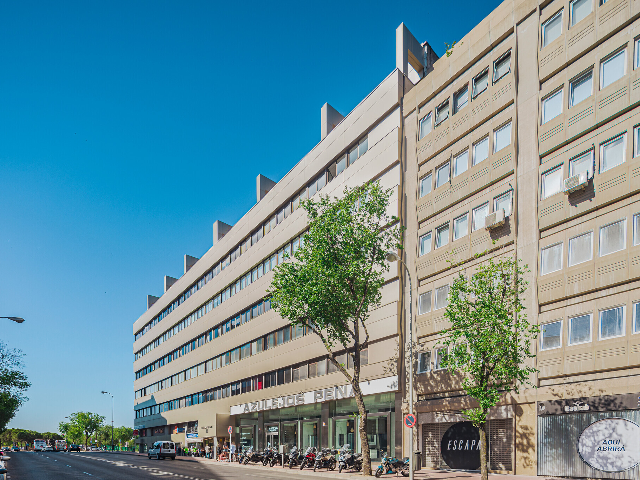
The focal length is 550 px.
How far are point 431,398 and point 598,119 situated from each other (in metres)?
14.7

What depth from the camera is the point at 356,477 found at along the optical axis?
23.3 metres

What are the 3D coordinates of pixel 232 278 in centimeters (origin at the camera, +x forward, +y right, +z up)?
(5362, -856, -382)

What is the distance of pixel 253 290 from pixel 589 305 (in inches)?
1261

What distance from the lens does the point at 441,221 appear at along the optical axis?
2757cm

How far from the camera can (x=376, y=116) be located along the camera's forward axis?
3345 cm

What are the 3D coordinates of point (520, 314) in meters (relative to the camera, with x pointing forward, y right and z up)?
(19.79, 7.26, -2.71)

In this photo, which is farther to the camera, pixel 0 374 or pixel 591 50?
pixel 0 374

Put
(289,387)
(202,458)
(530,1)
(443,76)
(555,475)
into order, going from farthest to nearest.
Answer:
(202,458) → (289,387) → (443,76) → (530,1) → (555,475)

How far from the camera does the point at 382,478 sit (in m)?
23.2

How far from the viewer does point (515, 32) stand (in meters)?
24.7

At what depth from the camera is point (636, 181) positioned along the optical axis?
18.7 metres

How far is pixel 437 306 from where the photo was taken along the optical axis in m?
26.9

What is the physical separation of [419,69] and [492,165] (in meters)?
11.3

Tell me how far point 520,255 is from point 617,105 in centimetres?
677

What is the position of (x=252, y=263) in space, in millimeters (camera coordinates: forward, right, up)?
(48886, -6016, -2101)

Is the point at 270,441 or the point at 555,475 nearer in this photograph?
the point at 555,475

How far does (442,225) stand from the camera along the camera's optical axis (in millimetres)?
27443

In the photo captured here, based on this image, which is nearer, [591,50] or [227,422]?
[591,50]

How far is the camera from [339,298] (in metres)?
25.9

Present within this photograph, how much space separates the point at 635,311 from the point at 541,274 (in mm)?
4113

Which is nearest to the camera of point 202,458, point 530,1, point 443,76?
point 530,1

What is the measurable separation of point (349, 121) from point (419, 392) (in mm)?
18182
